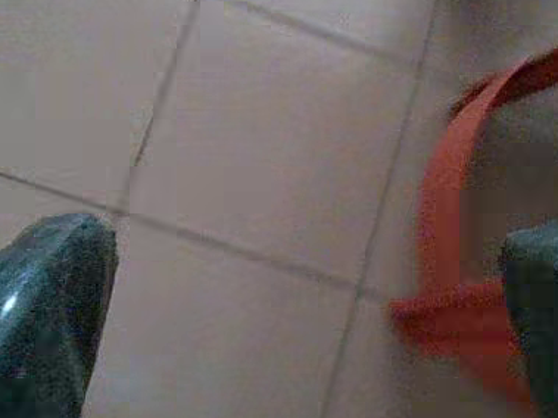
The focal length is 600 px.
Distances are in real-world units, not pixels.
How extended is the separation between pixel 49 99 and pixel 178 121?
0.495 feet

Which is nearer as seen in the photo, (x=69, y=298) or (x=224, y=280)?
(x=69, y=298)

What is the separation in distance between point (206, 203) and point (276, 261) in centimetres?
10.6

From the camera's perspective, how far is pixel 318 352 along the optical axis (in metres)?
0.700

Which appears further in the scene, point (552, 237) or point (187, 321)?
point (187, 321)

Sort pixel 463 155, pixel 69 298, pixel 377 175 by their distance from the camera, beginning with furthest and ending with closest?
1. pixel 377 175
2. pixel 463 155
3. pixel 69 298

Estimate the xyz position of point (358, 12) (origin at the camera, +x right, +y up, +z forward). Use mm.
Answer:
(103, 256, 791)

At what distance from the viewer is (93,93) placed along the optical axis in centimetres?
70.7

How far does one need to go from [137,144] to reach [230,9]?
21.0 centimetres

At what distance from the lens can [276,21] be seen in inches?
30.12

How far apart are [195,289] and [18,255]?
622mm

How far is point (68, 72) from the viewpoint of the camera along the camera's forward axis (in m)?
0.707

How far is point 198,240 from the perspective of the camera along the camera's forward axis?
70.1 centimetres

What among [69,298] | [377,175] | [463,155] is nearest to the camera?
[69,298]

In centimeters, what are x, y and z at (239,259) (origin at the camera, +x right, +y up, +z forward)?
(-4.7, -6.0, 70.5)

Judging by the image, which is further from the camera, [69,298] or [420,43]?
[420,43]

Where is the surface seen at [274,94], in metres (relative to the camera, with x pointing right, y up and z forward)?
(-0.006, 0.141, 0.748)

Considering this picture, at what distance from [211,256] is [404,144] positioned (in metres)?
0.284

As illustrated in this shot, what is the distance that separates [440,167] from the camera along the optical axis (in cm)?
69.0

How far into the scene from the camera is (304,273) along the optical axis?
71.5 centimetres

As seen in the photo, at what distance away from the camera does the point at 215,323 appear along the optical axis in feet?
2.251

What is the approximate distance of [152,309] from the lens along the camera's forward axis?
0.675 meters

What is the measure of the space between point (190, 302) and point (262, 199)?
0.149 meters
